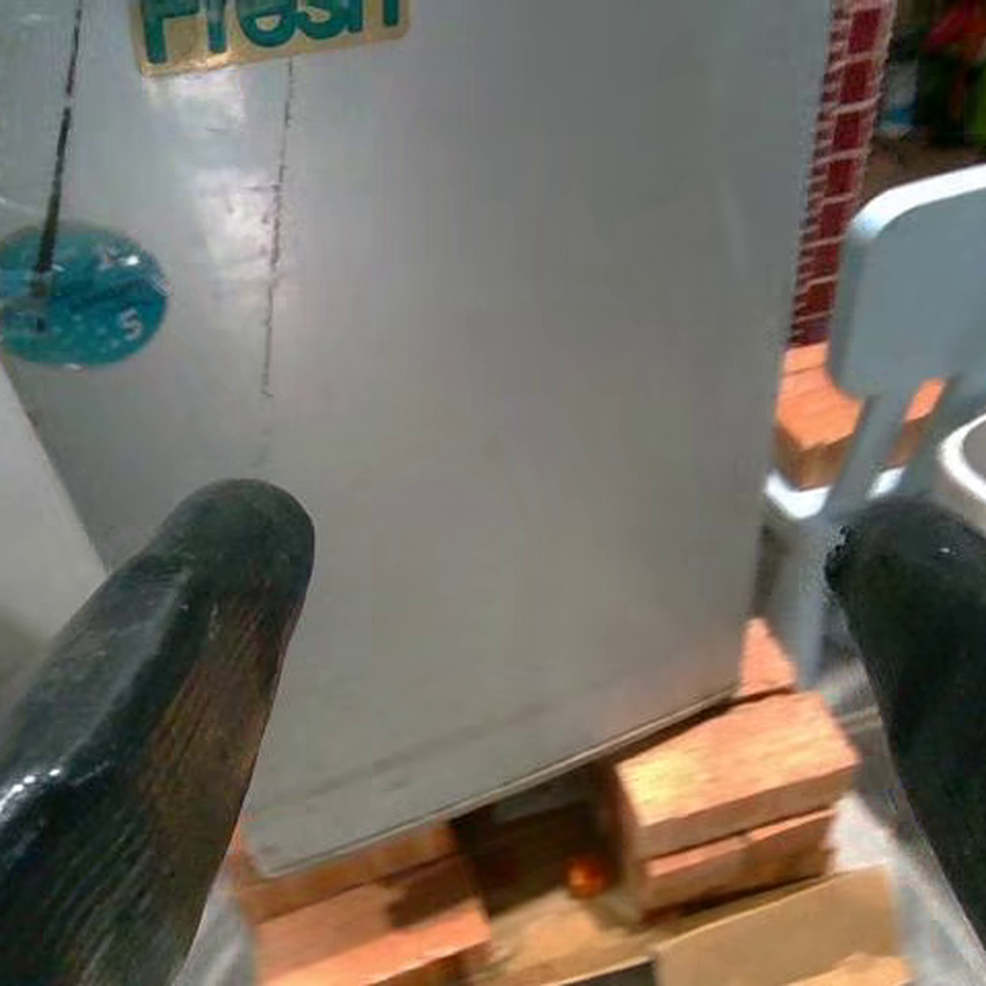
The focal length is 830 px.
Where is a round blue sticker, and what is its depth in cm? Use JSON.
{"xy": [77, 302], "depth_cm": 37.0}
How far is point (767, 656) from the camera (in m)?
0.773
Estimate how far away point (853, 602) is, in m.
0.098
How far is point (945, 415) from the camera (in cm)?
73.4
